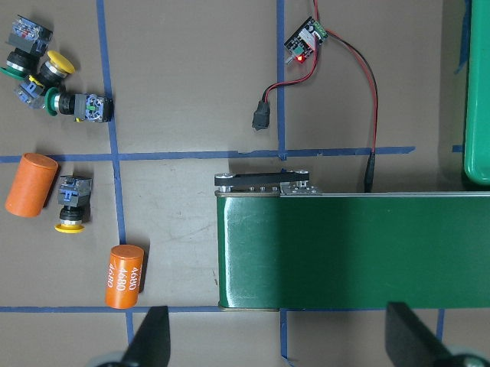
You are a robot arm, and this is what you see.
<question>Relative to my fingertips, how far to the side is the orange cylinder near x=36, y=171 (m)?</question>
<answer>0.301m to the left</answer>
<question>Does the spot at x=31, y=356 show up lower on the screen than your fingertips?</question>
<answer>Yes</answer>
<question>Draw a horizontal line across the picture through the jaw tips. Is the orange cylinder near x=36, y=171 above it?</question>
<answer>Yes</answer>
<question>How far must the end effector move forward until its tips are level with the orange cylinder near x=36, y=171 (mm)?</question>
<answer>About 325mm</answer>
